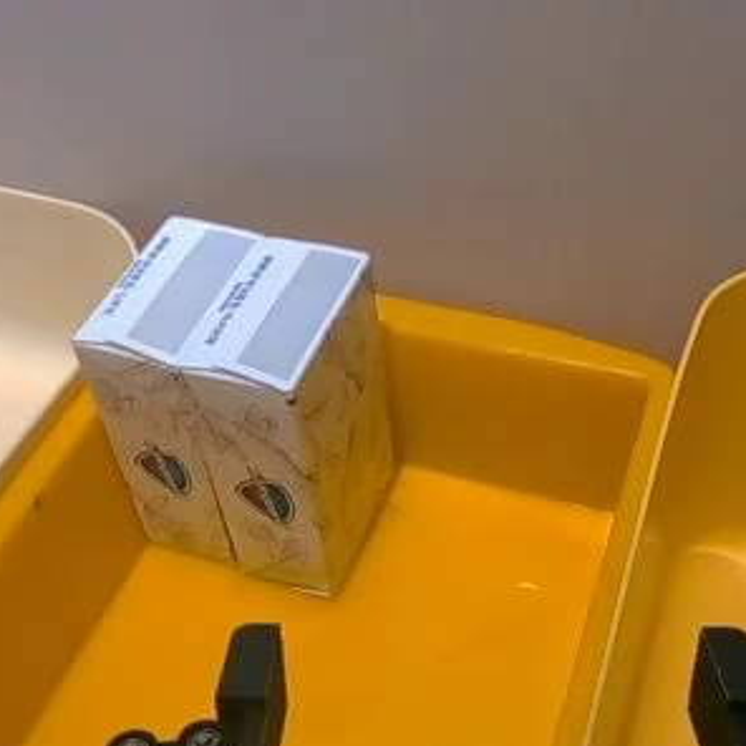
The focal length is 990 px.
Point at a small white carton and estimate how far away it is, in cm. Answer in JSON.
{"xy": [233, 349], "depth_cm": 27.0}
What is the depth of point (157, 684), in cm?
31.9
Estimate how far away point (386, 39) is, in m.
0.273
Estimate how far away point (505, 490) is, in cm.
36.4
